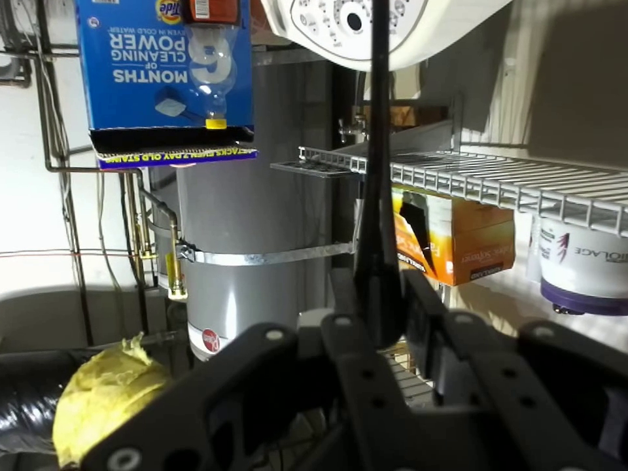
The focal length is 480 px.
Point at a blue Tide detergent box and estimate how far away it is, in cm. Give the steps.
Location: (166, 64)
Edges: (85, 85), (251, 78)
Span in pixels = √((251 - 85)² + (85 - 78)²) = 166 px
Actual span ≈ 29.0 cm
Distance from the camera = focal length × actual span / span in pixels = 480 × 29.0 / 166 = 83.9 cm
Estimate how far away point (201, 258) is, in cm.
143.4
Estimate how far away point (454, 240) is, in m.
0.63
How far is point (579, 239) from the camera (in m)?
0.43
